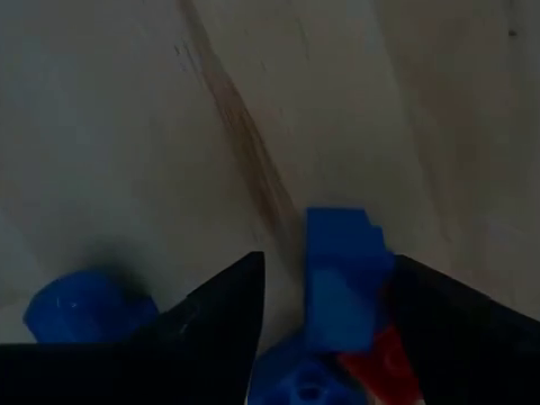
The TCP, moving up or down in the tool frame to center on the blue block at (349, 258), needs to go 6 millimetres up.
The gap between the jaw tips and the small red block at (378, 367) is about 39 millimetres.
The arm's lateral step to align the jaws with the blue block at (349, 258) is 4 millimetres to the right.
